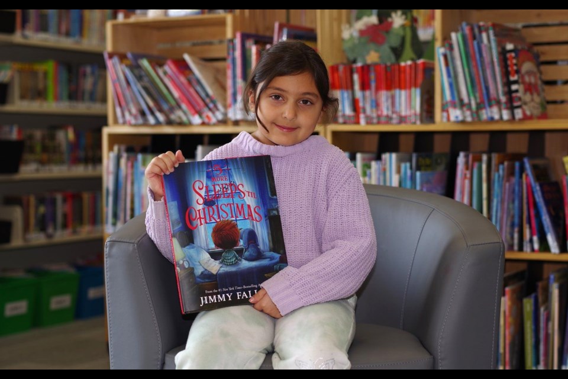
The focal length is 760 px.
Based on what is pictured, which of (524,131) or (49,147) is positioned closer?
(524,131)

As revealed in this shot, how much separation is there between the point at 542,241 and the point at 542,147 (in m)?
0.41

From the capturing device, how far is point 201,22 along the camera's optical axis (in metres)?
3.14

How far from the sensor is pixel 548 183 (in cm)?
235

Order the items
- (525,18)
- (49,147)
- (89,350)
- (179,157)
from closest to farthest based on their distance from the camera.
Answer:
(179,157) < (525,18) < (89,350) < (49,147)

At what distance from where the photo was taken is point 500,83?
2.34 meters

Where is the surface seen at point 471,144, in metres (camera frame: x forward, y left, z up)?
(2.78, -0.69, 0.17)

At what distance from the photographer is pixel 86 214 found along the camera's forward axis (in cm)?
406

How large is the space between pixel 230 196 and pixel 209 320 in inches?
10.1

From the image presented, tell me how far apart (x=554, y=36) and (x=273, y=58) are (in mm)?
1345

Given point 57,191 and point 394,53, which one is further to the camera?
point 57,191

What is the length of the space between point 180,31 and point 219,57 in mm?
228

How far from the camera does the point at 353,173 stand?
1660 mm

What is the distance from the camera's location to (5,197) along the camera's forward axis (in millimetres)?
3783

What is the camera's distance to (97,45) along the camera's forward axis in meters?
4.05

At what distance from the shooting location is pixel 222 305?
1.53 meters

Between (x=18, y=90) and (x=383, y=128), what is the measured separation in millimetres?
1991

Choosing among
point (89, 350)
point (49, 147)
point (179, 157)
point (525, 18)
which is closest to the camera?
point (179, 157)

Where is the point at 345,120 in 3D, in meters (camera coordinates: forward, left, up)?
(2.66, -0.22, 0.24)

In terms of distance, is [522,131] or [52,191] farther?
[52,191]

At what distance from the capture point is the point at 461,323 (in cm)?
150

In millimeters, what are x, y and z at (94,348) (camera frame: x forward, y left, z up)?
(3260, 813, -684)

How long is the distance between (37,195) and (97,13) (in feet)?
3.34
